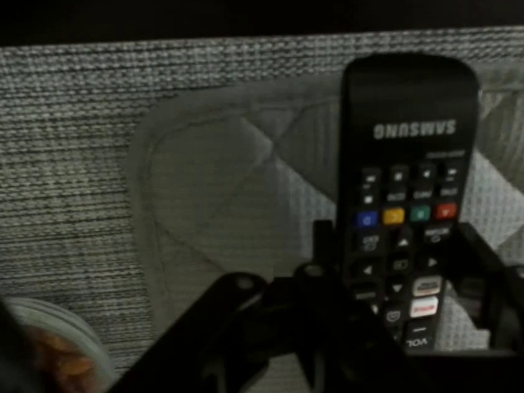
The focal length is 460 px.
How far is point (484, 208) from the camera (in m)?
0.19
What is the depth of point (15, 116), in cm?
16.1
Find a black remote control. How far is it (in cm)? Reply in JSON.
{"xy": [410, 92], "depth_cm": 12.8}
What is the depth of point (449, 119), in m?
0.13
